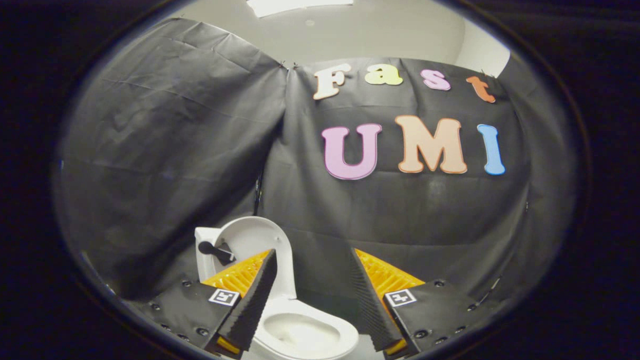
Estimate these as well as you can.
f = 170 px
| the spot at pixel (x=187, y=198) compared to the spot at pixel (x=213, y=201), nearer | The spot at pixel (x=187, y=198). |
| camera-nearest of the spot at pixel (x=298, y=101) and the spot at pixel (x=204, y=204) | The spot at pixel (x=204, y=204). |
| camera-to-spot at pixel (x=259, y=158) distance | 892 mm. |
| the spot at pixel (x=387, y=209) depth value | 670 mm. |
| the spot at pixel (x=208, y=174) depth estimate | 643 mm. |
